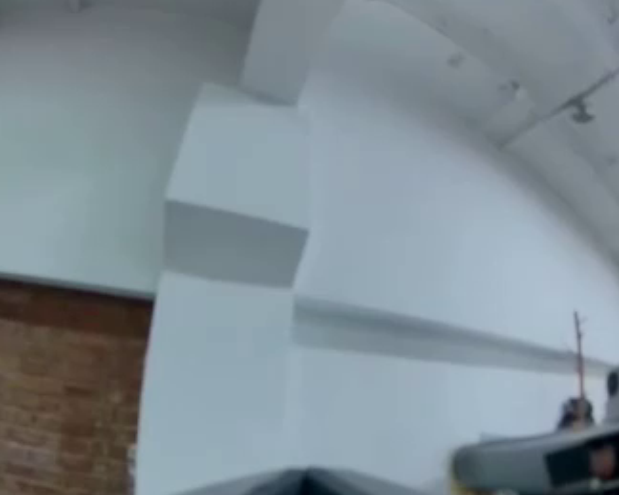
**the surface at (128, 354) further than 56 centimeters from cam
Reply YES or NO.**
YES.

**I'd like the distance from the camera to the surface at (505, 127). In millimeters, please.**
About 2042 millimeters from the camera.

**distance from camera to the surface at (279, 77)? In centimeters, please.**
I'd say 95.2 centimeters.

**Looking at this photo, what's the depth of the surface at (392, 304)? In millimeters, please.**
Estimated at 1034 millimeters.

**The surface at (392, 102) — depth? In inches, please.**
Looks like 65.8 inches.

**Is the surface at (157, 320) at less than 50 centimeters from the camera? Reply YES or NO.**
NO.

